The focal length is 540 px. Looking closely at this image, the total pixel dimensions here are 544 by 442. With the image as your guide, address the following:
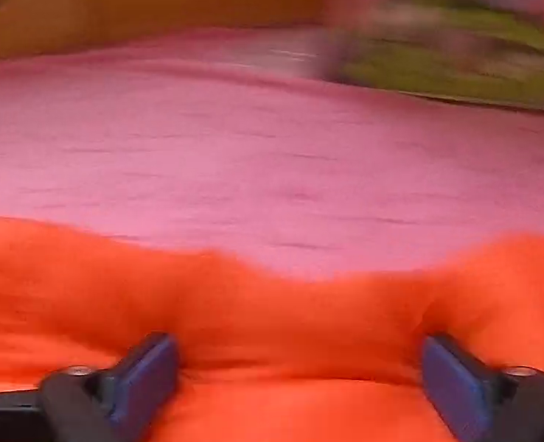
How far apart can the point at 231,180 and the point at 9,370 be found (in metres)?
0.160

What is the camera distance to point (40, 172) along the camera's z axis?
29.7 cm

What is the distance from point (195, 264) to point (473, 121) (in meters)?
0.209

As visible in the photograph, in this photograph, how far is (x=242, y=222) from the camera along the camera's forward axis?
0.244m

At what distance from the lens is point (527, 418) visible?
3.00 inches

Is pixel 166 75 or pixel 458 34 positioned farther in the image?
pixel 166 75

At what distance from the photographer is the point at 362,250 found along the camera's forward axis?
223 mm

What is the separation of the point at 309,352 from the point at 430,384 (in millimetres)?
36

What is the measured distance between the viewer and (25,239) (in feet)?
0.601

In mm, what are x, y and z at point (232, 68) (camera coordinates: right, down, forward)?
(-29, -109, 387)

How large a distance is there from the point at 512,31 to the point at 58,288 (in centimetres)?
28.1

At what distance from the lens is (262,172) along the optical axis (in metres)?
0.277

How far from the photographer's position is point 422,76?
1.081 feet

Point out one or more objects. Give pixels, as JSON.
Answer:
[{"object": "jacket", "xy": [293, 297]}]

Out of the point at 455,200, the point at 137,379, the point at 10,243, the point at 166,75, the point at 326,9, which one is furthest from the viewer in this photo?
the point at 326,9

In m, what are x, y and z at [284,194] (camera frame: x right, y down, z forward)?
(0.006, -0.012, 0.259)

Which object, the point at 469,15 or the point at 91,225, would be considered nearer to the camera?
the point at 91,225

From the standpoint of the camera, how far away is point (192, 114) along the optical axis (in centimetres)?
33.7
